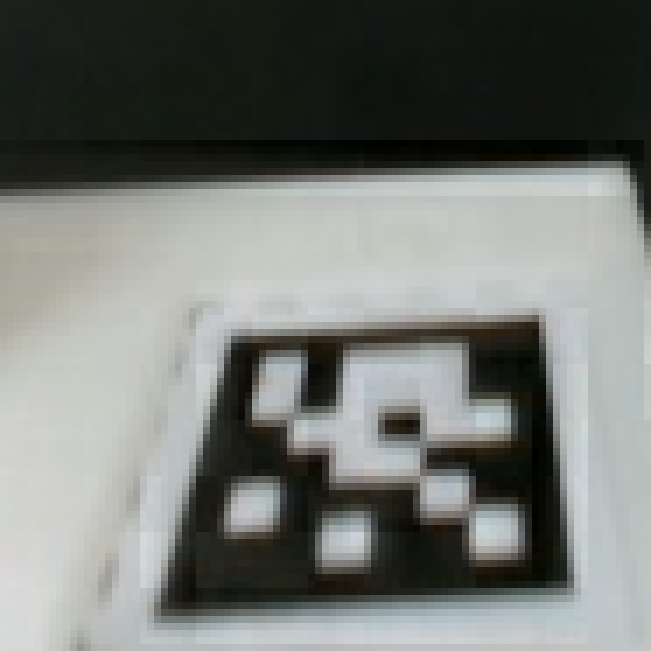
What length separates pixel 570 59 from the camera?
0.101m

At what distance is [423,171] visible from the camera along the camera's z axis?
0.104m

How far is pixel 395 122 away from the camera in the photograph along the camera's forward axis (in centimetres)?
10.3

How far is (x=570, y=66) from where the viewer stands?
0.101 m

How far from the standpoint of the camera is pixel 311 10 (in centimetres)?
10.2

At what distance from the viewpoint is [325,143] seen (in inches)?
4.10

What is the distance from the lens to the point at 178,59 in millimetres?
104

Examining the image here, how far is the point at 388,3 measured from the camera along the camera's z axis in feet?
0.332
